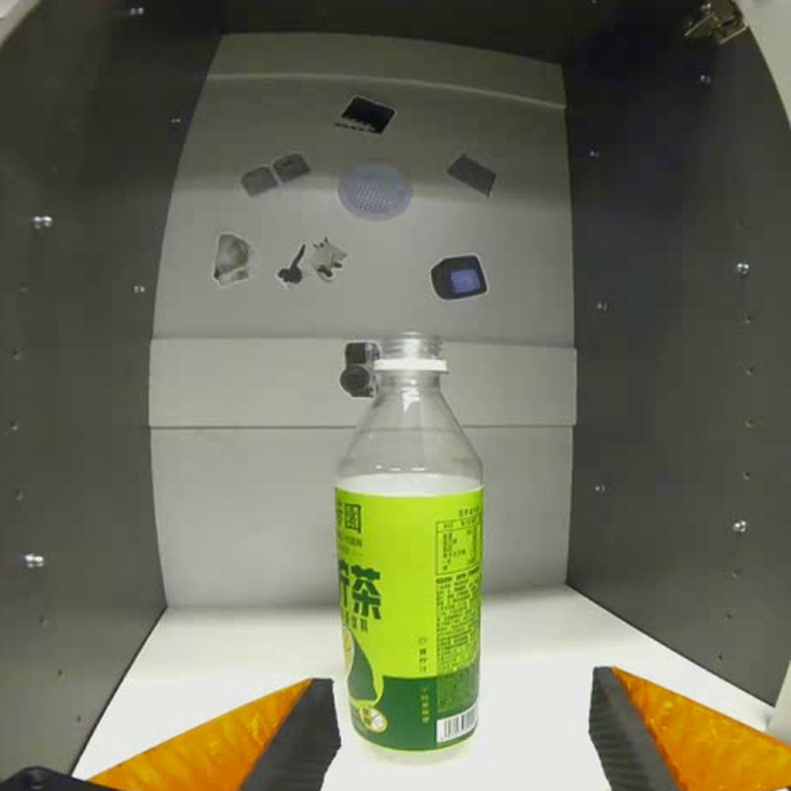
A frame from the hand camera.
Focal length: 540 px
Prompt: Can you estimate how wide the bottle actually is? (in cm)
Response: about 5.7cm

